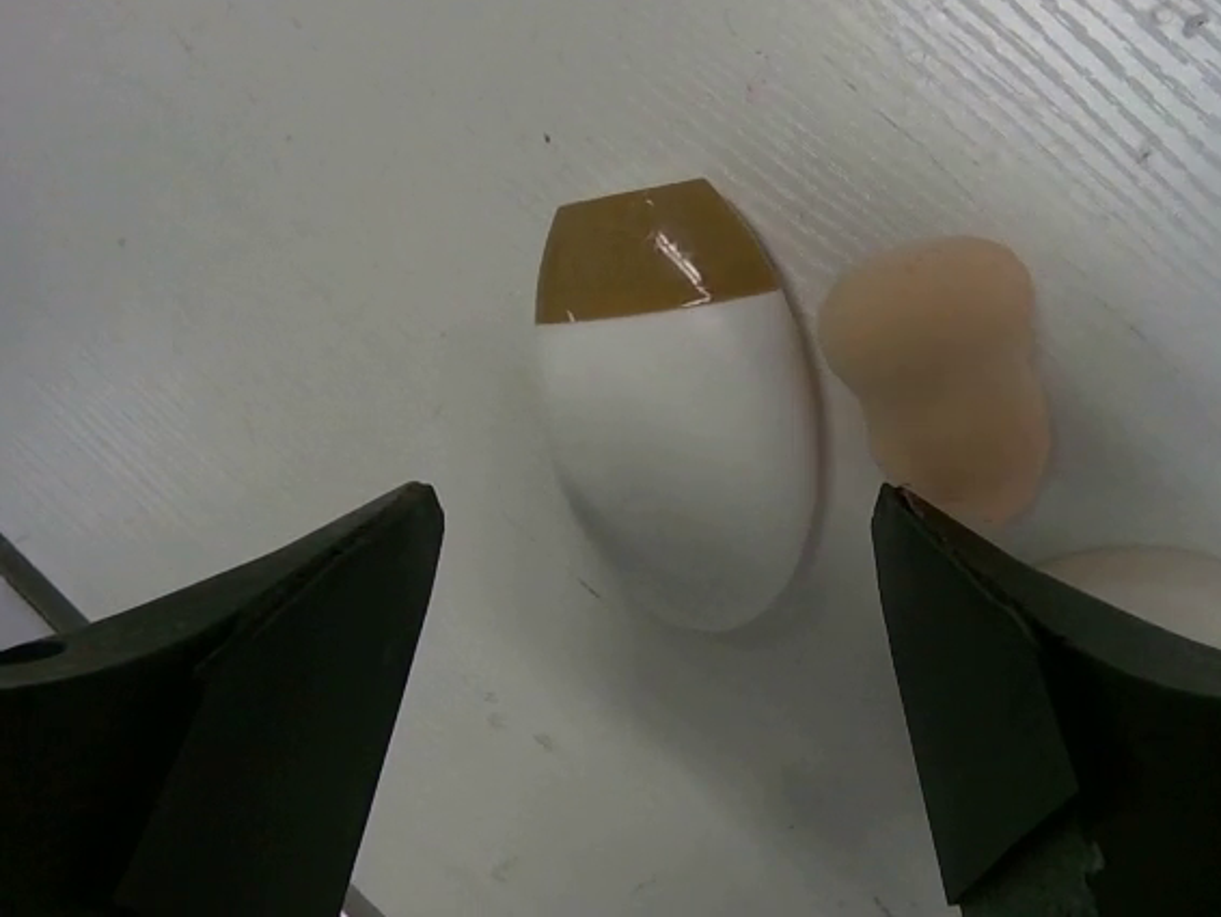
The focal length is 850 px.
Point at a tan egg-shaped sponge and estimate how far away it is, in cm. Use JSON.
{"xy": [928, 329], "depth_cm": 14.3}
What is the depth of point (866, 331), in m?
0.15
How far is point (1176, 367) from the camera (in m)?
0.16
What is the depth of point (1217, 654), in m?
0.08
